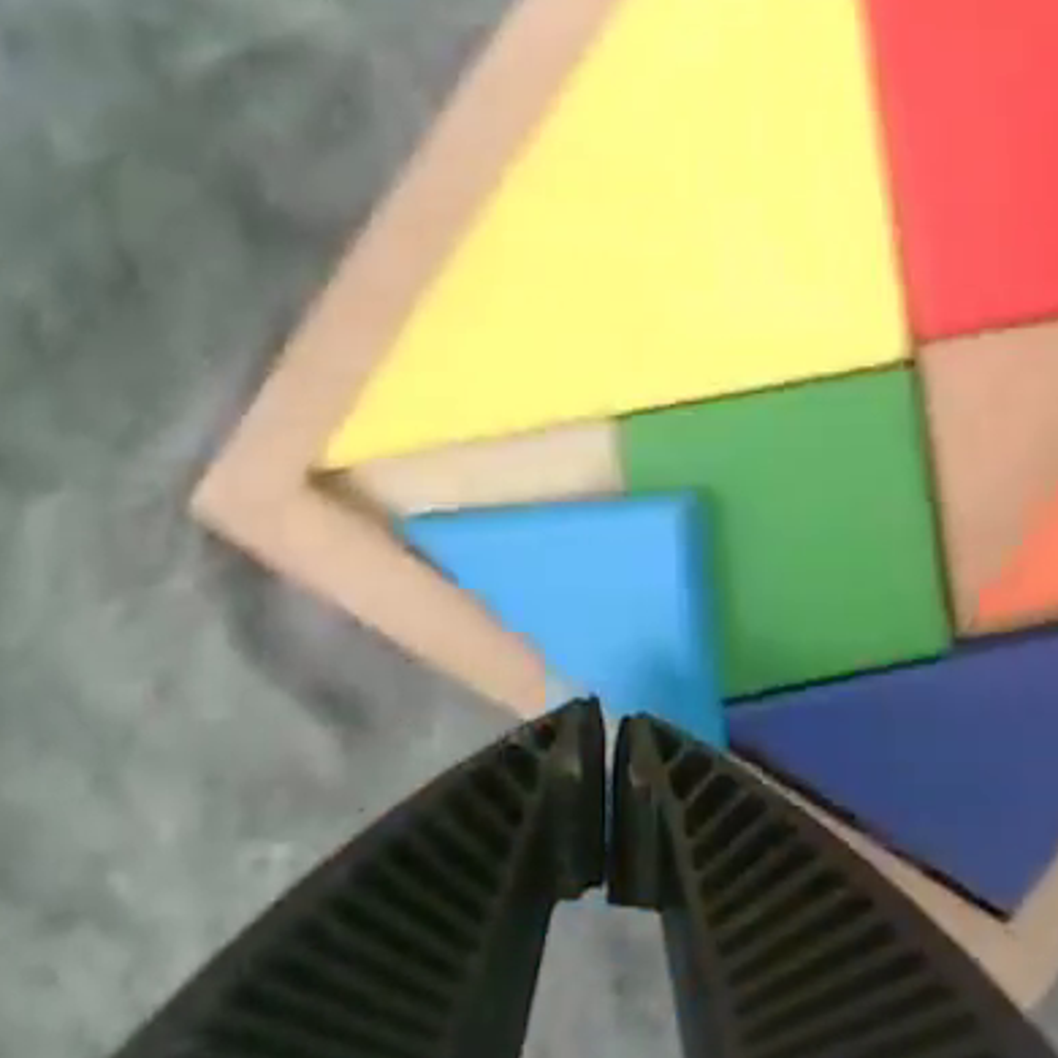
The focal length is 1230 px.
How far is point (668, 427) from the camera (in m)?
0.151
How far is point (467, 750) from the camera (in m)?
0.159
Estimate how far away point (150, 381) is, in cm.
14.9
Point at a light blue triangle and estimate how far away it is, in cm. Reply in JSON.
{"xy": [581, 600], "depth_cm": 15.0}
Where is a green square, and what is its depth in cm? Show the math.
Pixel: (798, 519)
Edge pixels: (763, 392), (819, 679)
Apparent size = sqrt((819 - 763)**2 + (679 - 392)**2) = 292 px
Real size ~ 3.7 cm
Depth = focal length * real size / apparent size = 1230 * 3.7 / 292 = 15.6 cm
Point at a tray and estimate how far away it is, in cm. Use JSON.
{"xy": [386, 302], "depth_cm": 14.6}
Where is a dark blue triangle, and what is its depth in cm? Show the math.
Pixel: (1005, 736)
Edge pixels: (971, 642), (1034, 886)
Apparent size = sqrt((1034 - 971)**2 + (886 - 642)**2) = 252 px
Real size ~ 3.4 cm
Depth = focal length * real size / apparent size = 1230 * 3.4 / 252 = 16.6 cm
